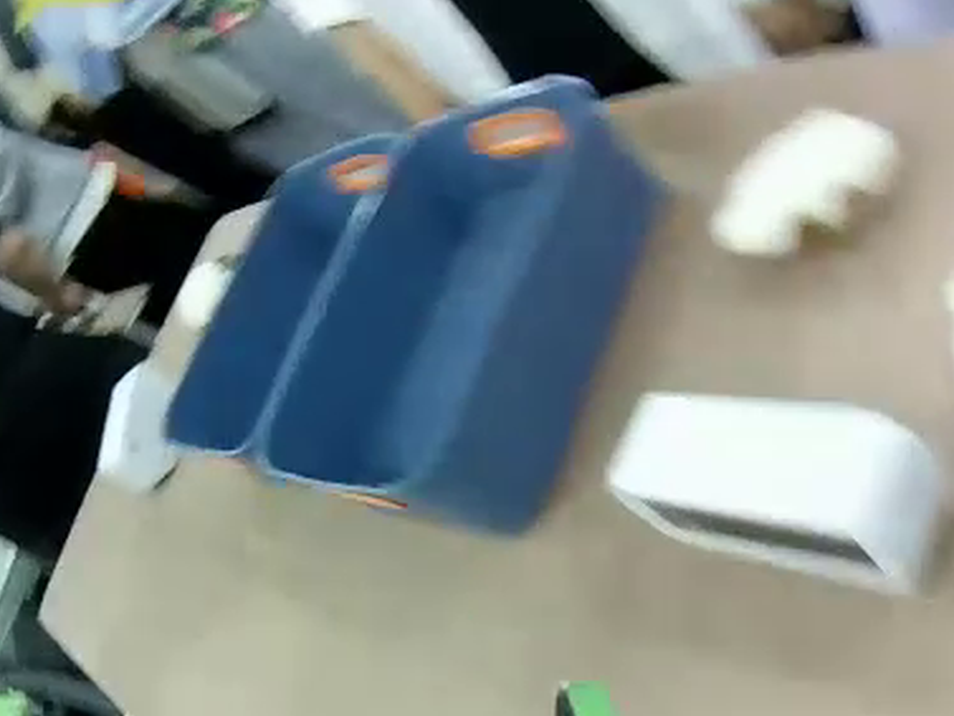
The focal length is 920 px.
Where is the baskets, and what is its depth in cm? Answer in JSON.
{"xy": [431, 325], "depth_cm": 68.2}
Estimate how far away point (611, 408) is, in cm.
51.4
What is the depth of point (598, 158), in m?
0.504
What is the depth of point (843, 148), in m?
0.412
